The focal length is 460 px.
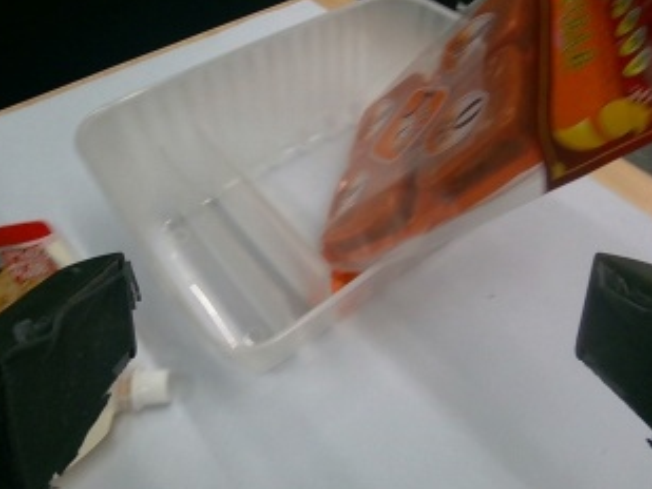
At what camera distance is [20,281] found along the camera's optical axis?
25.7cm

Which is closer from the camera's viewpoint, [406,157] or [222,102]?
[406,157]

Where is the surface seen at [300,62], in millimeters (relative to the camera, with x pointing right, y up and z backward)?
(-16, 118, -294)

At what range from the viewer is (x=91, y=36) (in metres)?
1.095

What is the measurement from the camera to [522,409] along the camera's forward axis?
0.238 metres

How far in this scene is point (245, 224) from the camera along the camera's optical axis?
0.303m

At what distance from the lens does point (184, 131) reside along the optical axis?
27.0 cm

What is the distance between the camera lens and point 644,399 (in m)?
0.072

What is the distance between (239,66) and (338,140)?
0.349 feet

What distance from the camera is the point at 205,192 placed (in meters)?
0.308

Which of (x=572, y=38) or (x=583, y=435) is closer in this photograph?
(x=572, y=38)

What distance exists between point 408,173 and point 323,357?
0.355ft

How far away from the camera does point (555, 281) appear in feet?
0.929

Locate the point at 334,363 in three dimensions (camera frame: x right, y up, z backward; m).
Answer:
(0.004, -0.065, -0.250)

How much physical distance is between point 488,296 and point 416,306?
0.044 meters

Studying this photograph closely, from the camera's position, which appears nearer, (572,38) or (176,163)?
(572,38)

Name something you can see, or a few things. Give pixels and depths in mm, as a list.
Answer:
- packet (458, 148): 196 mm

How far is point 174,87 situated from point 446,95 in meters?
0.146
